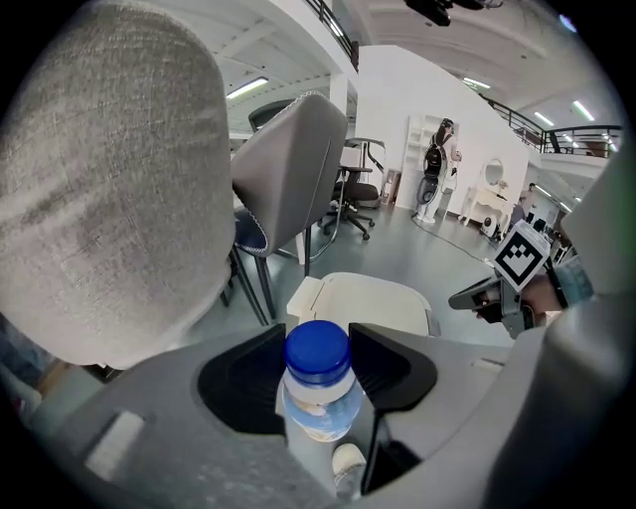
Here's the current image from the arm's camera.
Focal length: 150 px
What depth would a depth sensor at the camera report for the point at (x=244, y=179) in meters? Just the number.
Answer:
0.28
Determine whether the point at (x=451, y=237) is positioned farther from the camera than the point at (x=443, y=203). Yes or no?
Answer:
No
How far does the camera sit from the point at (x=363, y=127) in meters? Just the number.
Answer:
2.77
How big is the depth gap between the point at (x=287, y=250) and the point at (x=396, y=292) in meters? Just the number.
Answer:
0.85
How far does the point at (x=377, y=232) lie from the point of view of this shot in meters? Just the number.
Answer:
1.61
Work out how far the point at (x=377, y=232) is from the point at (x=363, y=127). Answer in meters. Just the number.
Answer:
2.86
